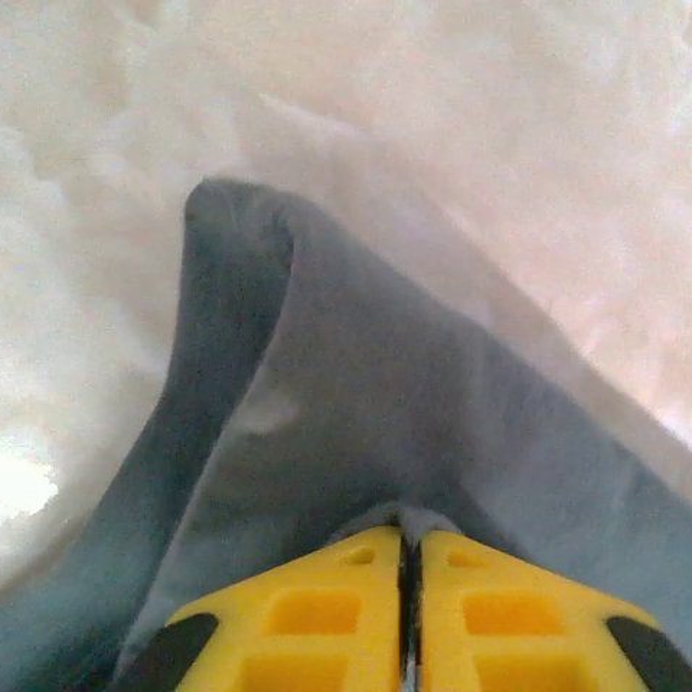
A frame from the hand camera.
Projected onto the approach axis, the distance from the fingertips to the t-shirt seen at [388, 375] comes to 3 cm.
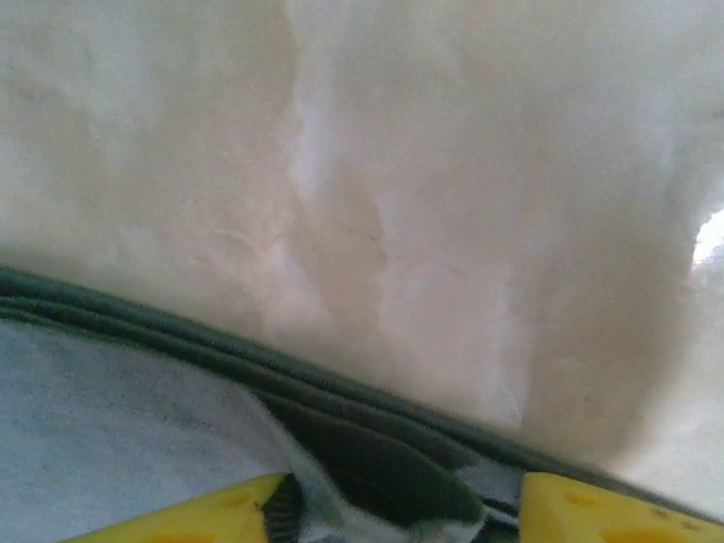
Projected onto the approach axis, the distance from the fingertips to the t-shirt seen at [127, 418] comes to 1 cm.
